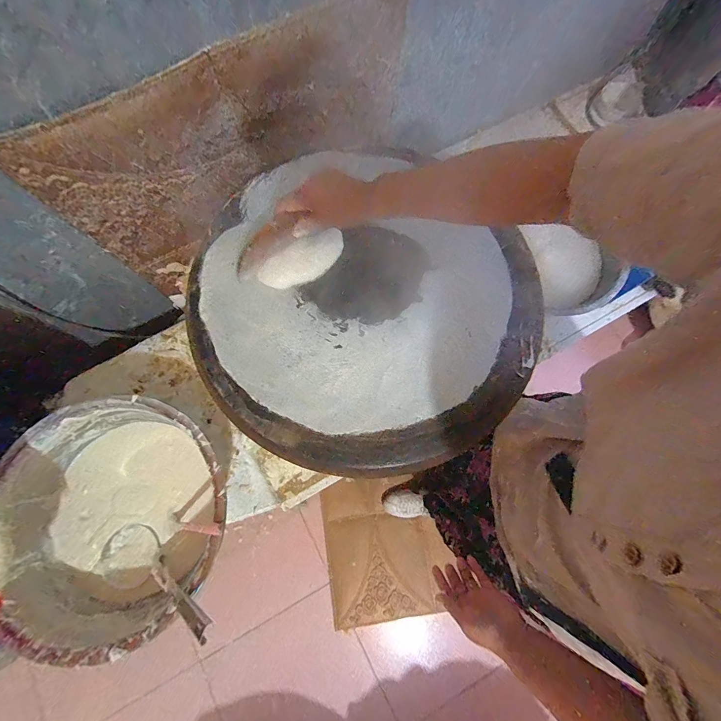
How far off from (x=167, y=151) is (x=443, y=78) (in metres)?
0.610

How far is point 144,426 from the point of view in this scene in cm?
70.5

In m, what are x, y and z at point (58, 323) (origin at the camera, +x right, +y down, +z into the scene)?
(-0.732, -0.088, 0.803)

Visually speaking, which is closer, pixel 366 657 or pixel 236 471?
pixel 236 471

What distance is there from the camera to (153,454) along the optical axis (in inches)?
27.67

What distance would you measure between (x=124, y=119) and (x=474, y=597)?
88.8 cm

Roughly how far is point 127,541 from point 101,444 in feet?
0.664

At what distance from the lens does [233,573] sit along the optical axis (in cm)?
120.4

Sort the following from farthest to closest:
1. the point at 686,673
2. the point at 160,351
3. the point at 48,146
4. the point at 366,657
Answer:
the point at 366,657, the point at 160,351, the point at 48,146, the point at 686,673

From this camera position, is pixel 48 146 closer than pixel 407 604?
Yes

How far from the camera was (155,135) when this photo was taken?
524 millimetres

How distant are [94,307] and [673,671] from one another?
1089 mm

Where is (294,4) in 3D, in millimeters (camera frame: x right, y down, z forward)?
(-95, -517, 482)

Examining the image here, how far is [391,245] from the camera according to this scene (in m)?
0.520

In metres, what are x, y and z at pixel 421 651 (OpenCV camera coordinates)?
(0.213, 1.008, 1.153)

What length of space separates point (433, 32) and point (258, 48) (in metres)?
0.368

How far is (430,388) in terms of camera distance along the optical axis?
475 mm

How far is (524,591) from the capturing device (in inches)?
21.04

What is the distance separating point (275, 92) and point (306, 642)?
155.2 centimetres

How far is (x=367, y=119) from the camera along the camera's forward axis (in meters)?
0.707

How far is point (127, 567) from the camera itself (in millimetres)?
647

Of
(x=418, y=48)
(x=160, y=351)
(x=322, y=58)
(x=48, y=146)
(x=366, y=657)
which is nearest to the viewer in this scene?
(x=48, y=146)

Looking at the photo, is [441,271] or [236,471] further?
[236,471]
